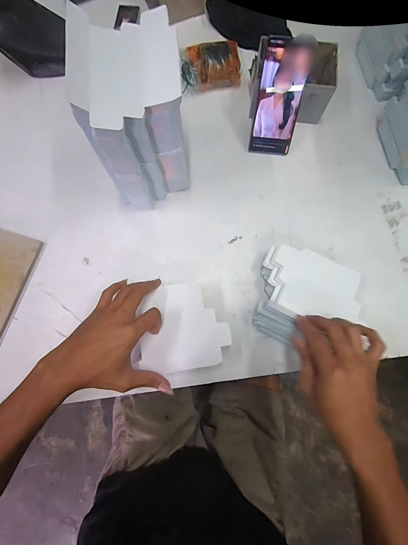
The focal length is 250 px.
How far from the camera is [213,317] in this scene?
0.378 meters

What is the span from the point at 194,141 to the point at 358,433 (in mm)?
521

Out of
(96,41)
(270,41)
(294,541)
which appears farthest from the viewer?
(294,541)

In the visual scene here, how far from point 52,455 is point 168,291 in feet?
3.482

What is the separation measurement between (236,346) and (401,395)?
106.5 cm

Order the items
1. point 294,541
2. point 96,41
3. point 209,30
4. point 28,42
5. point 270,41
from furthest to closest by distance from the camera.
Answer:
point 294,541, point 209,30, point 28,42, point 270,41, point 96,41

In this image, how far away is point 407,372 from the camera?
3.445 feet

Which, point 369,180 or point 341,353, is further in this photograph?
point 369,180

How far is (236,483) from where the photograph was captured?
424mm

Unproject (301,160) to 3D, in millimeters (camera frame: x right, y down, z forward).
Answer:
(188, -215, 489)

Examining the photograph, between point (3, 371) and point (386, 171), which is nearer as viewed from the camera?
point (3, 371)

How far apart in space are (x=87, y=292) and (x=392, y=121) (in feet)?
2.058

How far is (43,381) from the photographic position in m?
0.284

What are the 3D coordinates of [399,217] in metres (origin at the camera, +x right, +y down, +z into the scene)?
(0.356, -0.099, 0.461)

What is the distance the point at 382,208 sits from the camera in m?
0.467

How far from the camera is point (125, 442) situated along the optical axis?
0.447 metres

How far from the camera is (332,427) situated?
27.9cm

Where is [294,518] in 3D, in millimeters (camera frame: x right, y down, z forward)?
(341, 923, 953)

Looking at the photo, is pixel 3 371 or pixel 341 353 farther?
pixel 3 371

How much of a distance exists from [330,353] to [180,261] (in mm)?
269

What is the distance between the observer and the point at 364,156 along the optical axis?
1.625 feet

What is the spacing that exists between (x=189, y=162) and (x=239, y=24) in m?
0.357

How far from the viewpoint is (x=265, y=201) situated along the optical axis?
0.471m
